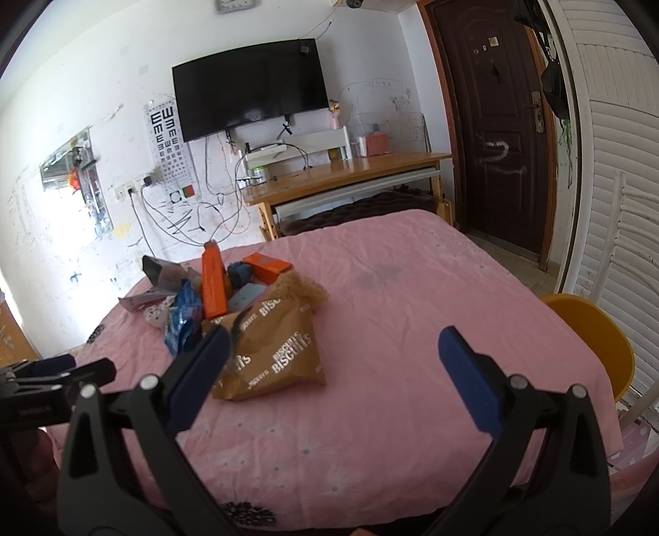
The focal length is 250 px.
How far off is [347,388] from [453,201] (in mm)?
2090

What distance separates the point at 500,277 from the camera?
213mm

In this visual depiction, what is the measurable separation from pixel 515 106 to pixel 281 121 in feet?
5.061

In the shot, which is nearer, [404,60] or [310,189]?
[310,189]

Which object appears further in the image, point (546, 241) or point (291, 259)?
point (546, 241)

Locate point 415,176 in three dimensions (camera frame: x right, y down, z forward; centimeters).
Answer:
(41.9, -42.9, 120.9)

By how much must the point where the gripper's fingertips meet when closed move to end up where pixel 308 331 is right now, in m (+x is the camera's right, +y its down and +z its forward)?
(-0.018, 0.010, 0.034)

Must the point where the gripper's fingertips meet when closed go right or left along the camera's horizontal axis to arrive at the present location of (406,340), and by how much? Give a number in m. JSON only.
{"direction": "right", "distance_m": 0.053}

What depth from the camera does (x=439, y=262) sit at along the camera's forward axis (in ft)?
0.856

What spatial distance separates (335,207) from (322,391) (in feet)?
4.609

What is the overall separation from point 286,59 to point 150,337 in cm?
171.7

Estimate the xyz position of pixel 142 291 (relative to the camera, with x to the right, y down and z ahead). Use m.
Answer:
(-0.319, 0.052, 0.335)

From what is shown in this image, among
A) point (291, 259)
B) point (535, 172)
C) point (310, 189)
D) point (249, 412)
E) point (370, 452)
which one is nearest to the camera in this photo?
point (370, 452)

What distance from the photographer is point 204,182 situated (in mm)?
1408

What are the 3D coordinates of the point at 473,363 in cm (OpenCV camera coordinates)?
(5.1, 3.8, 7.7)

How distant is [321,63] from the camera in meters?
1.373

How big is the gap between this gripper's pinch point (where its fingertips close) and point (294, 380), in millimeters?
49

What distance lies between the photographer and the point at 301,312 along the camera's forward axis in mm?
169

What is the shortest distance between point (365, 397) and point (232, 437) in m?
0.089

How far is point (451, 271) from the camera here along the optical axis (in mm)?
241

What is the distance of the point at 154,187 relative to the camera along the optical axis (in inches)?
50.13

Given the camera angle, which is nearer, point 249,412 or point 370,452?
point 370,452

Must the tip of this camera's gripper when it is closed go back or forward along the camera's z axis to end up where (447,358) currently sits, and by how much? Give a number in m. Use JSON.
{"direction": "back", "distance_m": 0.032}

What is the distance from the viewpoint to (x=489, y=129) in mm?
1358

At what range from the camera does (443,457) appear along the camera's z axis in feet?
0.303

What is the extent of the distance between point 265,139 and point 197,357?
1654mm

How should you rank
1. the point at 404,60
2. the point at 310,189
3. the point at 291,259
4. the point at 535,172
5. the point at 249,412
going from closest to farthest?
the point at 249,412 < the point at 291,259 < the point at 310,189 < the point at 535,172 < the point at 404,60
